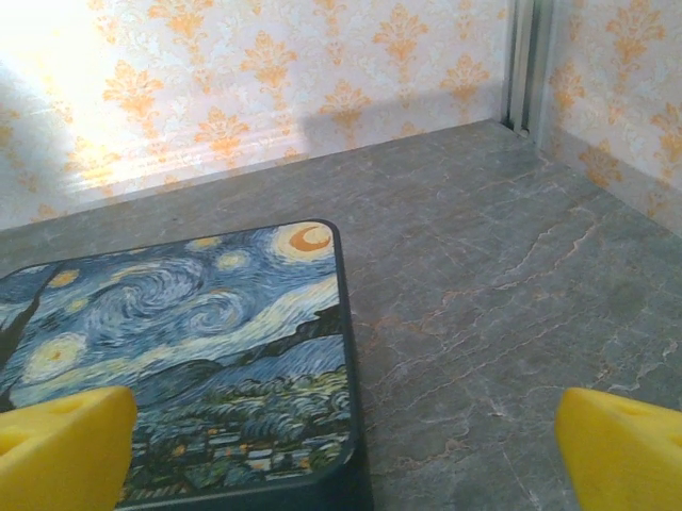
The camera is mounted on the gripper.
- How far is the spot at (637, 111) from where the picture was taken?
- around 14.1in
- Need the farther of the starry-night tin seen at (203, 341) and the spot at (193, 85) from the camera.
- the spot at (193, 85)
- How far off is the starry-night tin seen at (203, 341) from the spot at (193, 85)?
- around 14.2in
